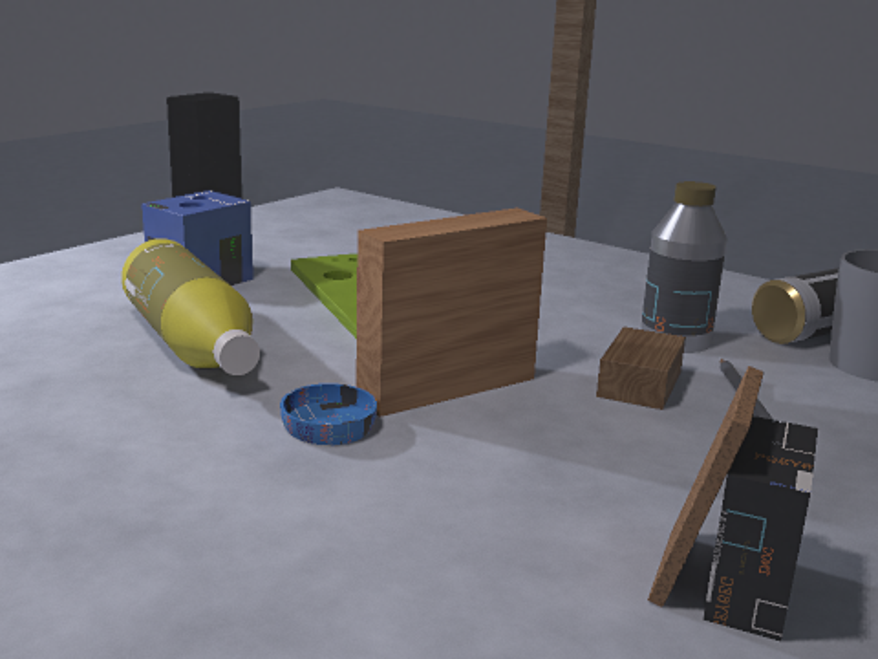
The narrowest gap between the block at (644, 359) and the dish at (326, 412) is 17 cm.
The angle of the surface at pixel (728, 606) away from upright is 0 deg.
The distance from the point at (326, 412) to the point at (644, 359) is 23 cm.
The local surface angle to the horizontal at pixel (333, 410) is 1 deg.
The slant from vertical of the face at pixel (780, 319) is 0 deg.
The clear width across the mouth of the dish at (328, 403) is 6 cm.
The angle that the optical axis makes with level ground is 21 deg.
